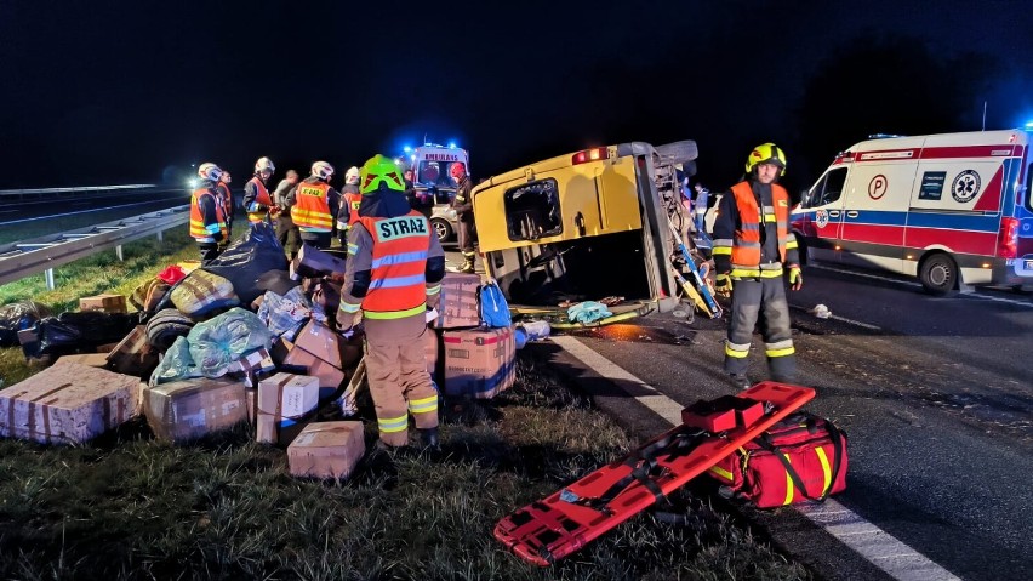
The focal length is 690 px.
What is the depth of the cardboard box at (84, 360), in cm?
498.4
